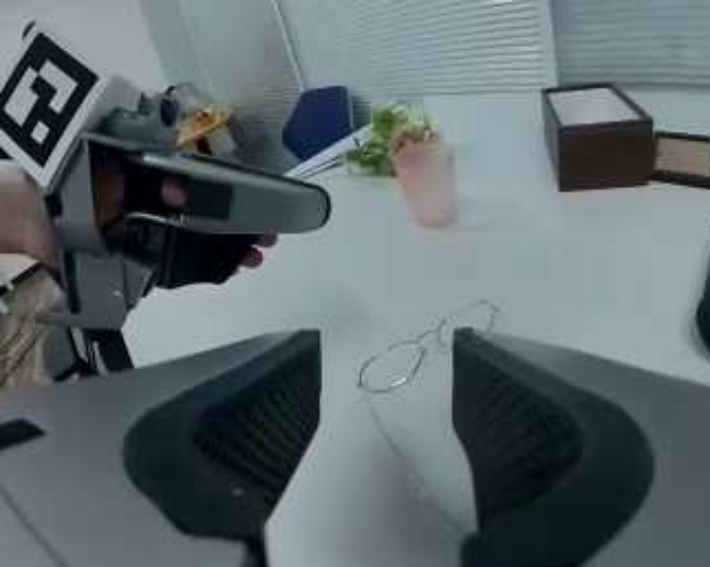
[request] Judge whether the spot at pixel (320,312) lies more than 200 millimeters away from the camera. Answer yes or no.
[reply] Yes.
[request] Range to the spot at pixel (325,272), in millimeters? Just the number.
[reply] 437
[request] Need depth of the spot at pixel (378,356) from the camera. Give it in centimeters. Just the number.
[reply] 32.1
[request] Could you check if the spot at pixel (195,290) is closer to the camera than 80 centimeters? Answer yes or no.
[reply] Yes.
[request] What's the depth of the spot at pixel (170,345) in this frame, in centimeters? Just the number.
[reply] 41.1
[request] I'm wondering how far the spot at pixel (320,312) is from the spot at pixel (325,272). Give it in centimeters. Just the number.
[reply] 6.7
